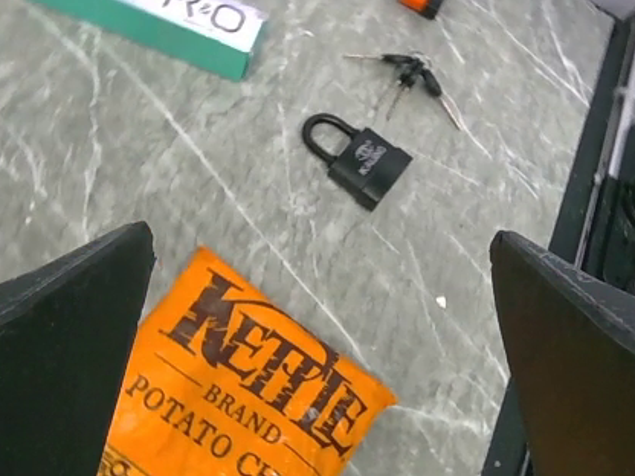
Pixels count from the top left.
What's the range from the camera to the padlock at (371, 164) (centimeters)? Roughly is fine. Return JSON. Answer: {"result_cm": 47}
What is the longest dimension of the padlock at (371, 164) (centimeters)? Roughly is fine. Return JSON. Answer: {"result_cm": 9}
I need the width of the padlock at (371, 164). I need it in centimeters. Roughly is fine. Return JSON. Answer: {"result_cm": 5}
